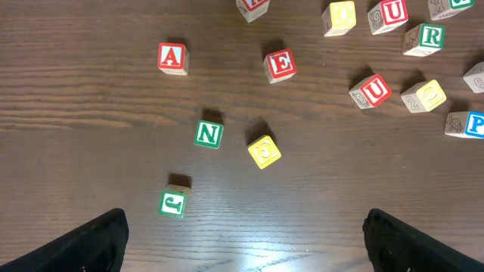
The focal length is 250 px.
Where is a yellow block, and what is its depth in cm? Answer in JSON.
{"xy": [265, 152], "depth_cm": 29.1}
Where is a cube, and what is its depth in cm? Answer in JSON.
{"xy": [387, 15], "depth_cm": 29.1}
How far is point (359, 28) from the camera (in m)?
0.320
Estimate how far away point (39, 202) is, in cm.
31.4
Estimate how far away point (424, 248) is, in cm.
6.2
